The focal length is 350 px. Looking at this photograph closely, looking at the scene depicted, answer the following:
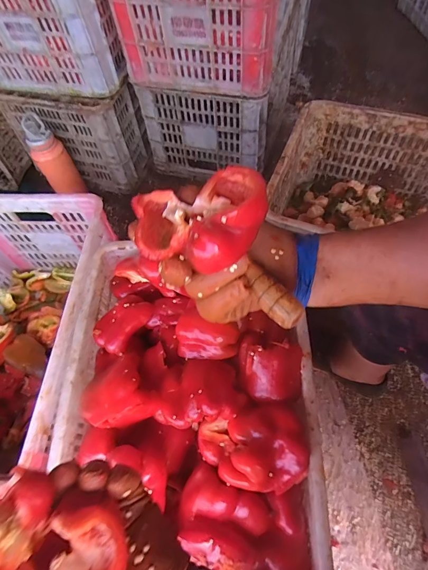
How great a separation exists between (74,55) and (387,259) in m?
0.81

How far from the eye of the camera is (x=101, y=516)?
0.22 m

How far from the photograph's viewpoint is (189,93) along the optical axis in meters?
0.83

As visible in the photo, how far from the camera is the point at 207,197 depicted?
11.28 inches

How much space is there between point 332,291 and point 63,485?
0.26 meters

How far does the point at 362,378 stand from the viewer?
689mm

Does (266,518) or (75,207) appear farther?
(75,207)

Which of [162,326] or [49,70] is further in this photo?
[49,70]

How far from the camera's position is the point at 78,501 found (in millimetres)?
229

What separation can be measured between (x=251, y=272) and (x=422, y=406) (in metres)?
0.65

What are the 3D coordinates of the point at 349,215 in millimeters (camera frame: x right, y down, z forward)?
(331, -170, 854)

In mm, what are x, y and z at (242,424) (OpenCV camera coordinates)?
(37, 184, 459)

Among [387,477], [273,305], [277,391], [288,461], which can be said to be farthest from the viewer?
[387,477]

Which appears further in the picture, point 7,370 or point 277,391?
point 7,370

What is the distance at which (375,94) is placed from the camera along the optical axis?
1.21 m

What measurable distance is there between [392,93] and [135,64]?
952mm

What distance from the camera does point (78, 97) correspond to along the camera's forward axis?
0.85 meters

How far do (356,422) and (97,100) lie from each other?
94.2cm

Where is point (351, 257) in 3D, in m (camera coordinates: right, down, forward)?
(0.125, -0.025, 0.318)

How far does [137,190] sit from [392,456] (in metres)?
0.95

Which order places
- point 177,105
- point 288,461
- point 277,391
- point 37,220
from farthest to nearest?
point 177,105 > point 37,220 > point 277,391 > point 288,461

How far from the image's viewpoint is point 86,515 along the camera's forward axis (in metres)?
0.22

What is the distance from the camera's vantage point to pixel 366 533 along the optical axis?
2.082 ft
